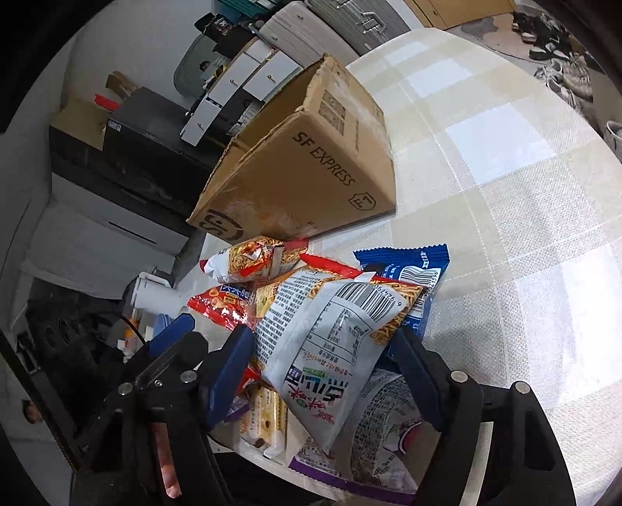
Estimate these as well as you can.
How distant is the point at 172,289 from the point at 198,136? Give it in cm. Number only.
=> 128.7
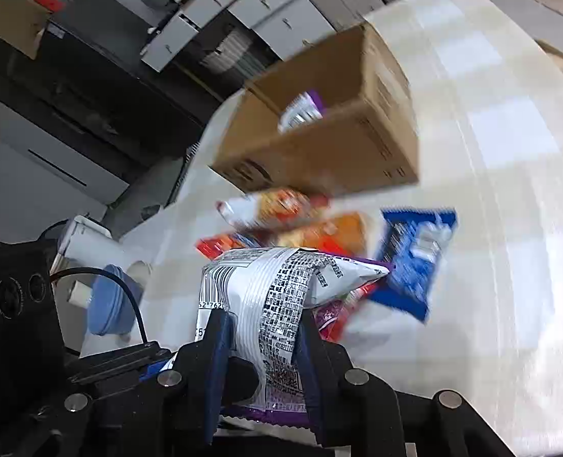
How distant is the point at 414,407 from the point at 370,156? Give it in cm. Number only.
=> 24.7
